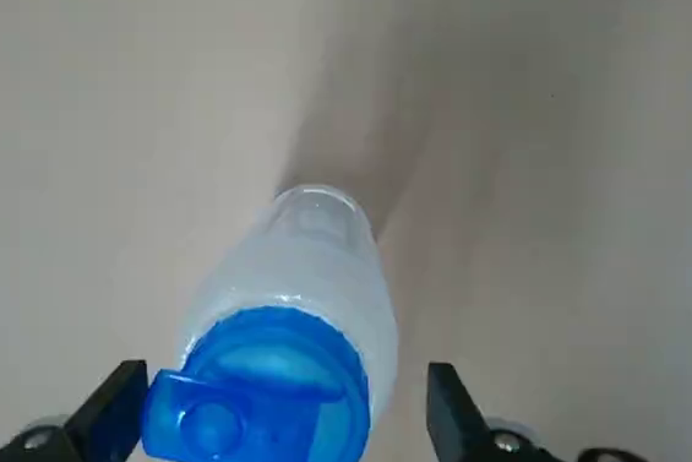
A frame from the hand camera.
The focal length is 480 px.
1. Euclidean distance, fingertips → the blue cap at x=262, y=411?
Around 0.024 metres
